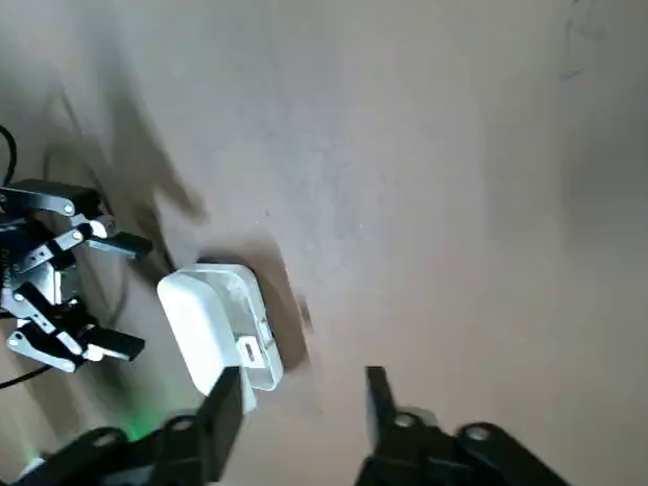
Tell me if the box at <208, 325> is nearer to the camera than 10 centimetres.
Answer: nope
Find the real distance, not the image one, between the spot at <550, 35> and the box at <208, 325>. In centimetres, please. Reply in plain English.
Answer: The Euclidean distance from the spot at <550, 35> to the box at <208, 325> measures 26.3 centimetres.
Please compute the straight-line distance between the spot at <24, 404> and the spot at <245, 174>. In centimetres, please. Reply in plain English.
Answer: Measured in 3D, the distance from the spot at <24, 404> to the spot at <245, 174> is 70.3 centimetres.
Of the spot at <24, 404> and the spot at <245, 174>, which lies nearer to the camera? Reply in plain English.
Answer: Looking at the spot at <24, 404> and the spot at <245, 174>, the camera sits closer to the spot at <245, 174>.
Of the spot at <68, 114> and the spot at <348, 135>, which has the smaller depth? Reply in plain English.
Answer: For the spot at <68, 114> versus the spot at <348, 135>, closer to the camera is the spot at <348, 135>.
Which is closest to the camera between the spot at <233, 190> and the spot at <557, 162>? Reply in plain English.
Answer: Weighing the spot at <233, 190> against the spot at <557, 162> for camera distance, the nearer is the spot at <557, 162>.
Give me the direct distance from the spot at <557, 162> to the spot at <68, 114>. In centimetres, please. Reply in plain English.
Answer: The spot at <68, 114> lies at a distance from the spot at <557, 162> of about 34.8 centimetres.
